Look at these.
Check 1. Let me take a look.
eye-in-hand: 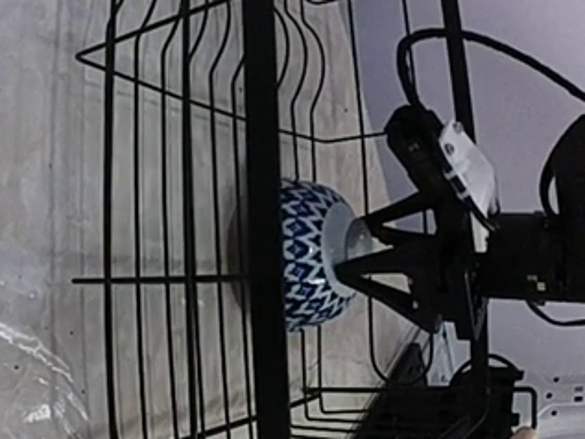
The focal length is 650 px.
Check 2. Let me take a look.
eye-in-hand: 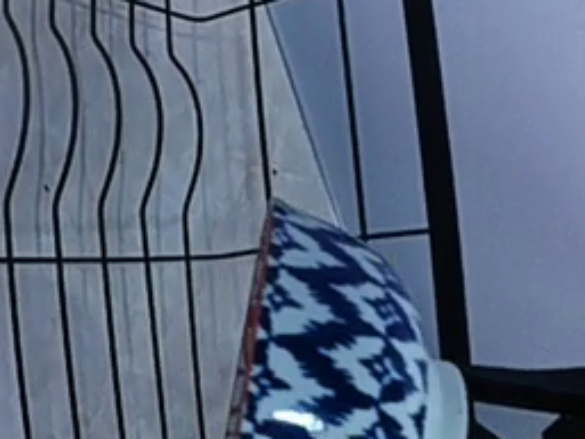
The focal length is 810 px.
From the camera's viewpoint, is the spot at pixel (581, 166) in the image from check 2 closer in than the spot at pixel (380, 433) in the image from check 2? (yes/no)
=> No
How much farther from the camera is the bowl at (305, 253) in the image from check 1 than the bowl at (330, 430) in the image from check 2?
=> 29.3 cm
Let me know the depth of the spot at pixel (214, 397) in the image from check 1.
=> 44.0 cm
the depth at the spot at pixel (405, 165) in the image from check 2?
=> 59.9 cm
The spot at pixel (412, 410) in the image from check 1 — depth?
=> 67.1 cm
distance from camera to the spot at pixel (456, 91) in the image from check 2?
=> 57.3 cm
